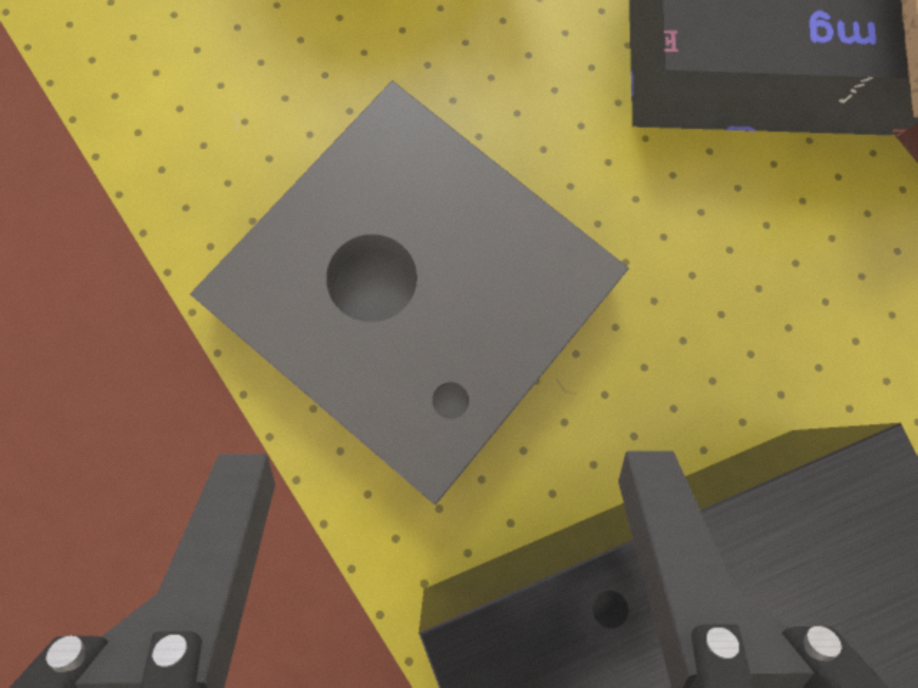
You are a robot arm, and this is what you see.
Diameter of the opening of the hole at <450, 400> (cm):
1.1
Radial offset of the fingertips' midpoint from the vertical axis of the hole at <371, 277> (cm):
5.8
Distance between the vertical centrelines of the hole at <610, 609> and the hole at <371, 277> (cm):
10.4
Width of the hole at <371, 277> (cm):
2.7
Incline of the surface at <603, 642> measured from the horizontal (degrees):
0
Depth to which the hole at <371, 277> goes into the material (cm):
1.4
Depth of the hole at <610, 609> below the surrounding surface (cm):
1.0
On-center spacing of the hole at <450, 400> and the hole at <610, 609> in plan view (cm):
6.1
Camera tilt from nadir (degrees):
10
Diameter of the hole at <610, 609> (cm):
0.8
